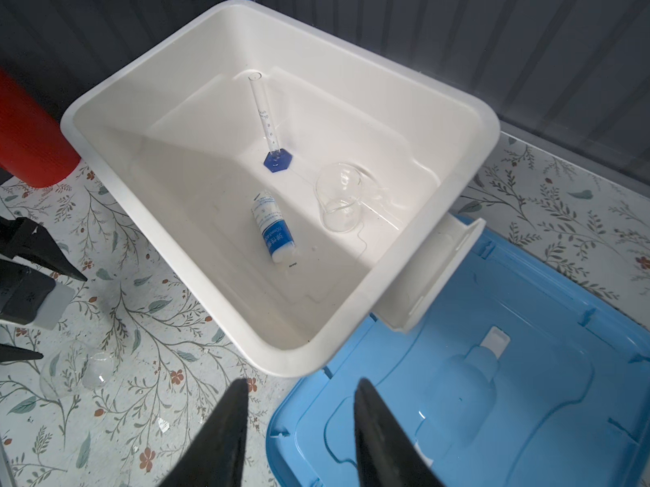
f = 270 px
Give me the range from the camera to point x=247, y=45. Answer in a sentence.
The distance between the lens and point x=247, y=45 is 12.8 inches.
Compute the norm of the vector from point x=112, y=266 to point x=247, y=45. Answer in a sentence.
Point x=112, y=266 and point x=247, y=45 are 13.1 inches apart.
If you stretched a string from point x=183, y=65 straight to point x=594, y=437, how long would it be? Answer in a sentence.
As the crow flies, point x=183, y=65 to point x=594, y=437 is 21.0 inches.
Tell me the distance from the viewpoint to point x=193, y=306. Answer in a sentence.
The camera is separated from point x=193, y=306 by 13.2 inches.
Can you estimate how far point x=42, y=79 is from point x=623, y=247? Answer in a sentence.
distance from point x=623, y=247 to point x=42, y=79 is roughly 34.8 inches
If I'm looking through this camera, how far away is point x=594, y=437? Answer in a sentence.
Point x=594, y=437 lies at roughly 10.7 inches from the camera.
Find the distance between point x=623, y=247 and the camera. Answer in a sentence.
Seen from the camera, point x=623, y=247 lies at a depth of 13.6 inches.
Going by depth from the camera, is point x=42, y=79 the nearer one relative to point x=183, y=65?
Nope
